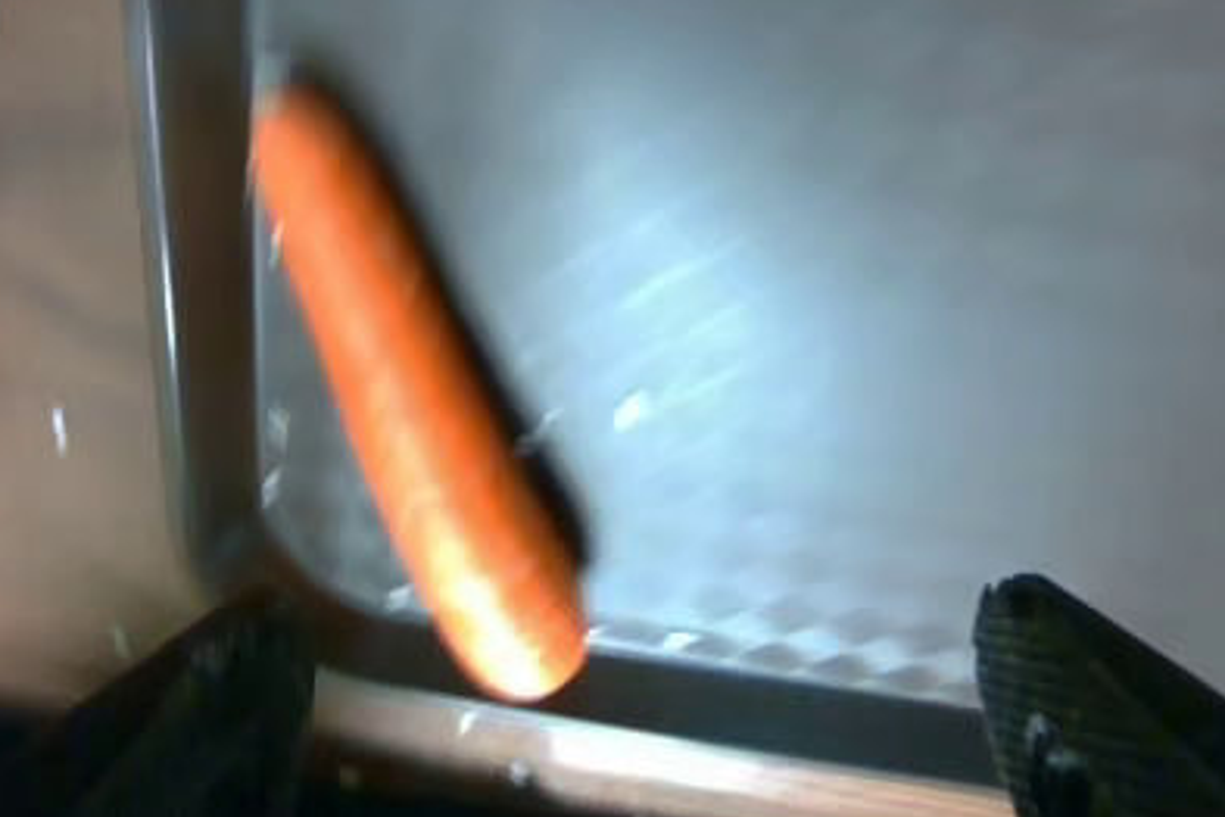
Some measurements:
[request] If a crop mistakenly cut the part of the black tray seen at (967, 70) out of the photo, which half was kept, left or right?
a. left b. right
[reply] a
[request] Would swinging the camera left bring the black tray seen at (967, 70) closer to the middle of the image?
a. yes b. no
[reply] b
